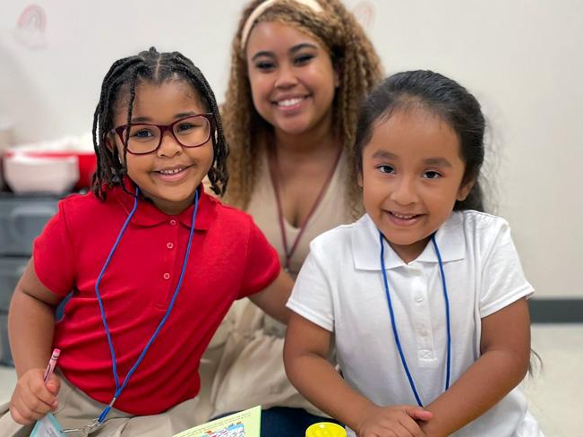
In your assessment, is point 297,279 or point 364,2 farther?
point 364,2

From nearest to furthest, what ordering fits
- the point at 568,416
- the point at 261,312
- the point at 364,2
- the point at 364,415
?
the point at 364,415 < the point at 261,312 < the point at 568,416 < the point at 364,2

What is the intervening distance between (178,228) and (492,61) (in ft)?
5.85

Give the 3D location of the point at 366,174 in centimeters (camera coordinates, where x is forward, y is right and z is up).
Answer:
(98, 12, 7)

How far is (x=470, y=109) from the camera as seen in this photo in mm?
955

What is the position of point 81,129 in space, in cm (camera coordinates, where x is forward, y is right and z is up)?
(249, -88, 37)

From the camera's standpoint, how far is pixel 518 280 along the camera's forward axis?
984 millimetres

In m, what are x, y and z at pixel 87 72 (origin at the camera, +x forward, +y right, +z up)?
(2.45, -0.84, 0.60)

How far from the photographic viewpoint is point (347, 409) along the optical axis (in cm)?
95

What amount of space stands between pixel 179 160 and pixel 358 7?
162cm

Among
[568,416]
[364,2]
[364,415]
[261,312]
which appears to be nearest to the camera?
[364,415]

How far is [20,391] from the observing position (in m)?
0.93

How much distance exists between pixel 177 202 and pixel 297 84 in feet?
1.65

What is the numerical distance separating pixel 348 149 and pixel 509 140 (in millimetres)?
1202

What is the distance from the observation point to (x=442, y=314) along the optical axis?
987mm

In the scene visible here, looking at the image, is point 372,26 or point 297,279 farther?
point 372,26

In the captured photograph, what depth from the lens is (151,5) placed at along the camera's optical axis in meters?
2.39

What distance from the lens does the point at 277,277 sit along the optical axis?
3.83ft

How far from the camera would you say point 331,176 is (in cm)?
149

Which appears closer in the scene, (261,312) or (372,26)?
(261,312)

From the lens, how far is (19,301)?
1.04 metres

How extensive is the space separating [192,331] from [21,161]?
1378 mm

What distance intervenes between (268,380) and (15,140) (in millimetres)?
1811
